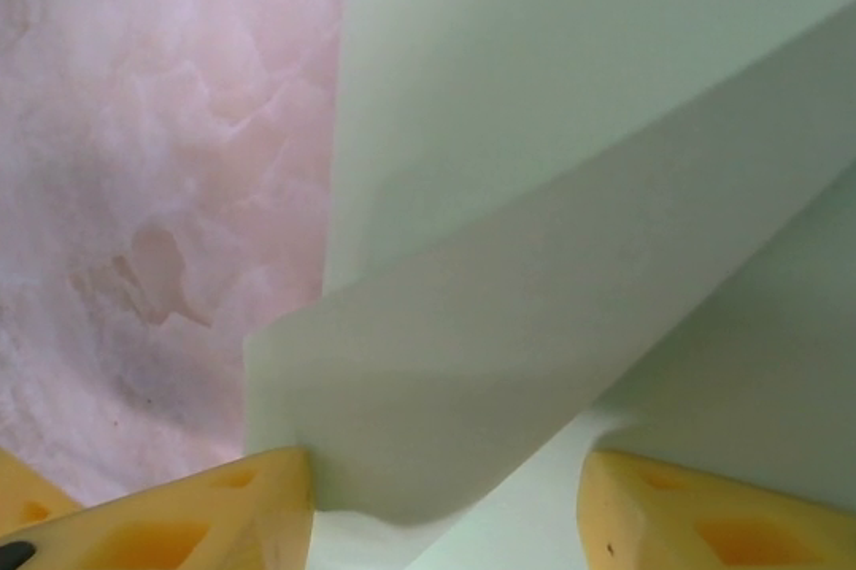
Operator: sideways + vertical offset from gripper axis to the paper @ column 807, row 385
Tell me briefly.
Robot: Jog 0.039 m right and 0.028 m up.
